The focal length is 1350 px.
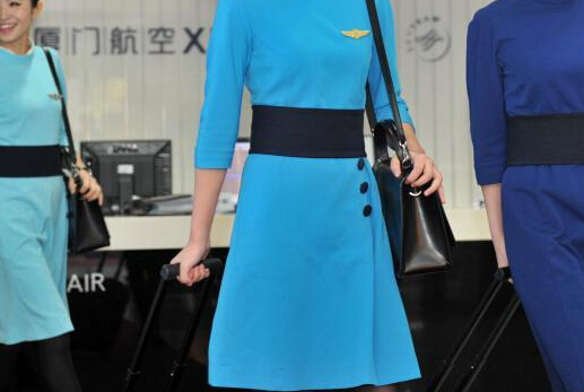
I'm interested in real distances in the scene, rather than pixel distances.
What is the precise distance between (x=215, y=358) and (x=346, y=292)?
290mm

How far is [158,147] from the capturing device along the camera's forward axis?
21.7ft

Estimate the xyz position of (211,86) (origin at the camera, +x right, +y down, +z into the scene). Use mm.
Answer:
(-157, -214, 2637)

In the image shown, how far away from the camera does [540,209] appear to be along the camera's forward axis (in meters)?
2.88

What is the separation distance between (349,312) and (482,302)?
2.27ft

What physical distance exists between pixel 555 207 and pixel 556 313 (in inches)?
8.8

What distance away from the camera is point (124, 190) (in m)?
6.46

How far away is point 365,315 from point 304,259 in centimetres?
17

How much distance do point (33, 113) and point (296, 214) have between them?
6.03 ft

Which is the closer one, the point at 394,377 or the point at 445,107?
the point at 394,377

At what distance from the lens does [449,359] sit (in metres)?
3.36

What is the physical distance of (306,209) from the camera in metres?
2.64

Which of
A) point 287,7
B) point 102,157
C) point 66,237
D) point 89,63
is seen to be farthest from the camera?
point 89,63

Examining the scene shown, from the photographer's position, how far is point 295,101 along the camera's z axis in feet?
8.67

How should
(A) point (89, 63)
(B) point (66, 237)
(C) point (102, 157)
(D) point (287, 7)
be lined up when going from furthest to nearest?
(A) point (89, 63) > (C) point (102, 157) > (B) point (66, 237) > (D) point (287, 7)

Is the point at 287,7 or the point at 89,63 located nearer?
the point at 287,7

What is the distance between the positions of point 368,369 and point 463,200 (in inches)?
266

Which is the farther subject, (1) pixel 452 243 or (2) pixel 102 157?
(2) pixel 102 157

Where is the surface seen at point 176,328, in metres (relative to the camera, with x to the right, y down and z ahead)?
(-0.49, 0.56, 5.82)

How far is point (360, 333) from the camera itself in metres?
2.68

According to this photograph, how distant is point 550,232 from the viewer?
286 cm

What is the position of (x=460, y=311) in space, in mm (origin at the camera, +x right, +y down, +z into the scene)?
(719, 492, 5799)

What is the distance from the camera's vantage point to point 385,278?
2.75 metres
